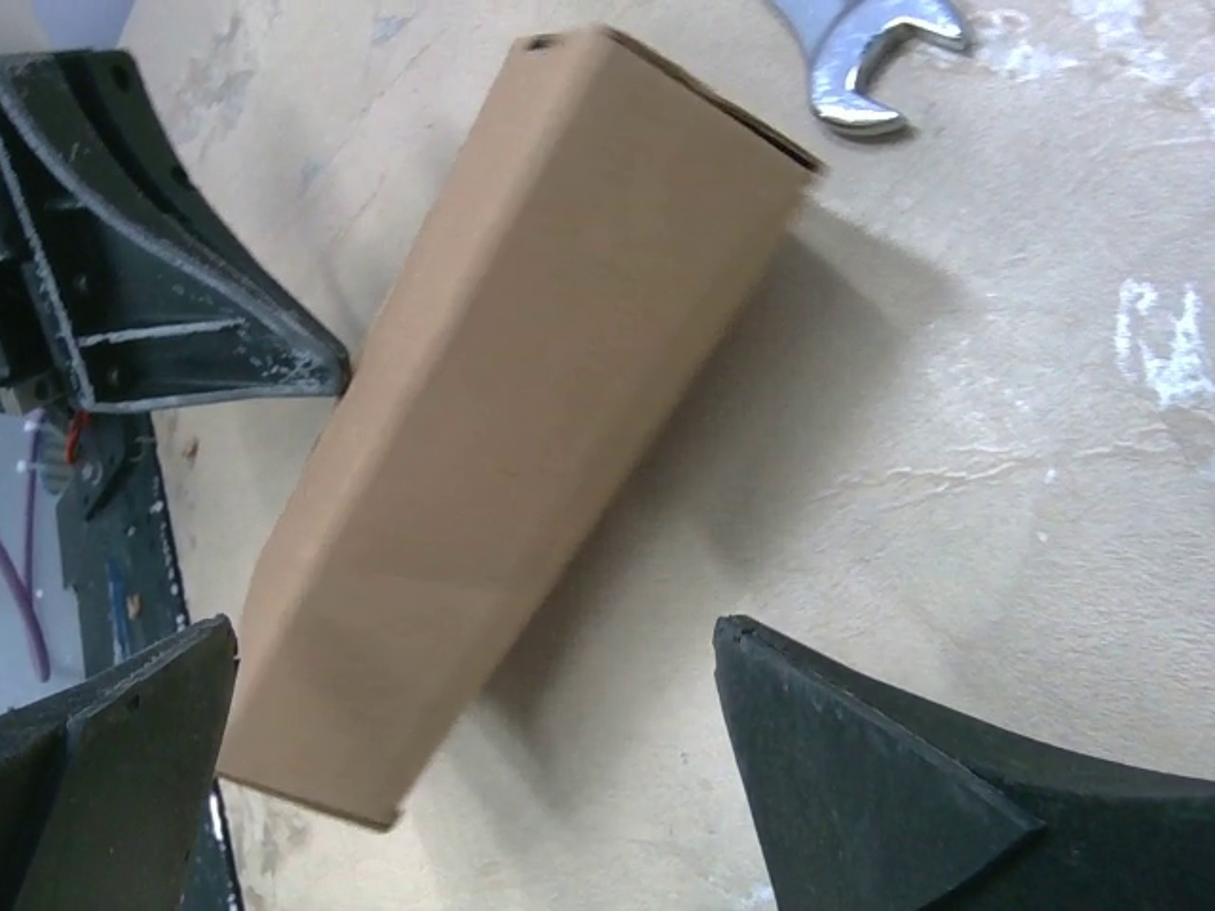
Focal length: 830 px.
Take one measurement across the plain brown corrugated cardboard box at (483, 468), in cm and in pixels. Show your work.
True span: about 18.7 cm
Edges: (314, 807), (682, 72)
Apparent span = sqrt((682 - 314)^2 + (807 - 72)^2) = 822 px
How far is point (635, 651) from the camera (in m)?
0.218
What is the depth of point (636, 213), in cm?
16.2
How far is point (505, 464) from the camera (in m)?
0.182
